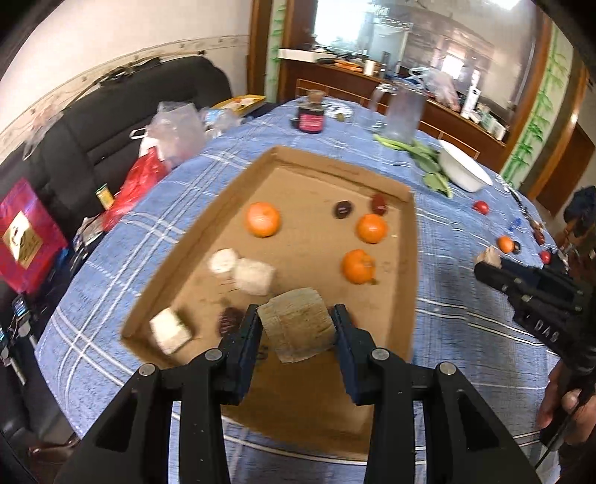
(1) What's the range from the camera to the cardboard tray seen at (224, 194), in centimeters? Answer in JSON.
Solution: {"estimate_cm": 22.8}
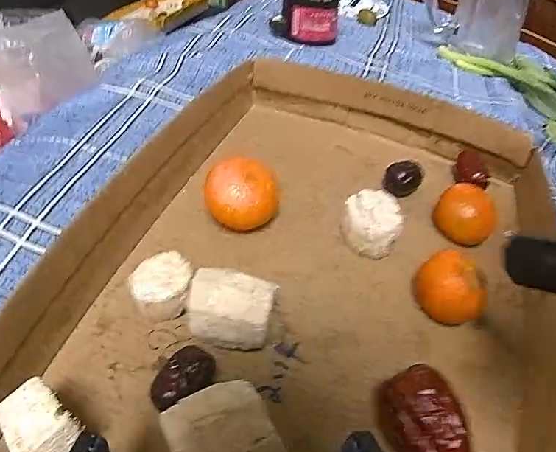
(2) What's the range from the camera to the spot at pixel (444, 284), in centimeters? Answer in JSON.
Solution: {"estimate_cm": 17.9}
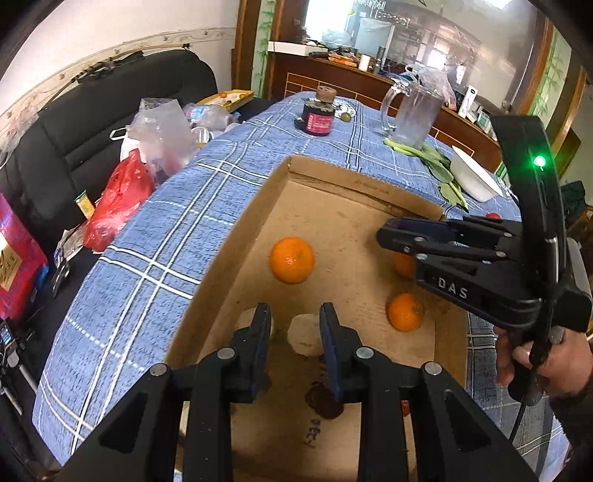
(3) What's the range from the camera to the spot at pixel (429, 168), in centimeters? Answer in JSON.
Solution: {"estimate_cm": 37.6}
